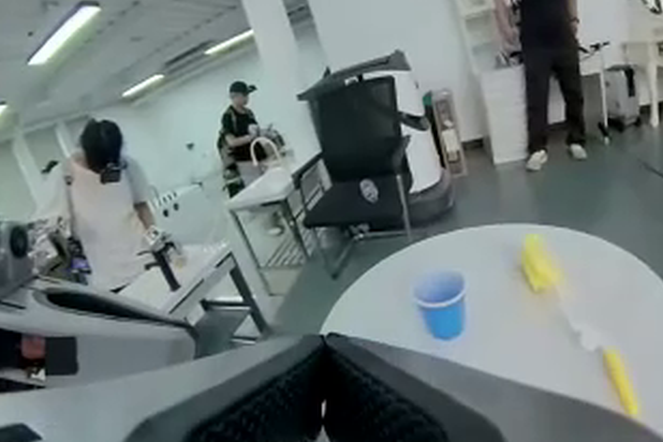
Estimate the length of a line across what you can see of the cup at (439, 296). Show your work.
True size ≈ 9.0 cm
Edge pixels: (439, 271), (439, 340)
Size in pixels = 340 - 271 = 69 px
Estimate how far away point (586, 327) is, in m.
0.32
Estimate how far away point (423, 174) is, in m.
1.87
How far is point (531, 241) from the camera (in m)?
0.43
